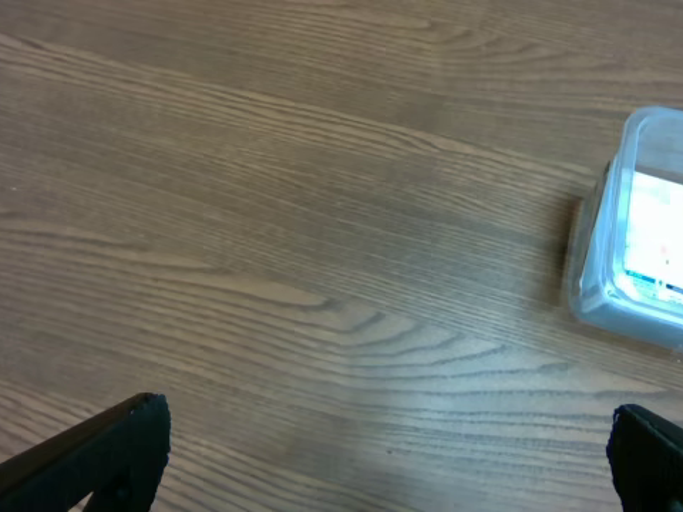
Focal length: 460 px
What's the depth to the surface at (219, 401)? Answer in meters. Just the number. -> 0.332
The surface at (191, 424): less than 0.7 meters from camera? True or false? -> True.
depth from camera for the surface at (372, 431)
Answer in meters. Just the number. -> 0.316
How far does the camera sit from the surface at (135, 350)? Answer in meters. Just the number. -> 0.350
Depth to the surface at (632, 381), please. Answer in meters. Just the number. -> 0.309
